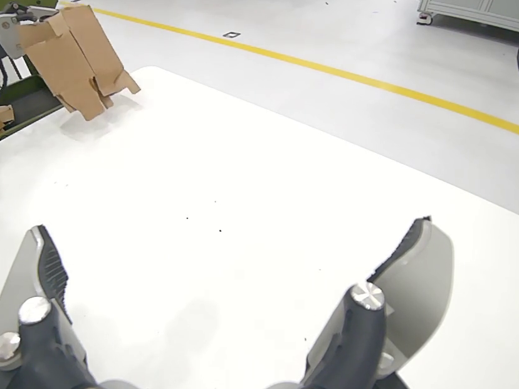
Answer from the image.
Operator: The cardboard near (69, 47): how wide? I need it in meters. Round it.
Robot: 0.13 m.
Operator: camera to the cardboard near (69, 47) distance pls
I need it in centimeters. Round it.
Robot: 49 cm.
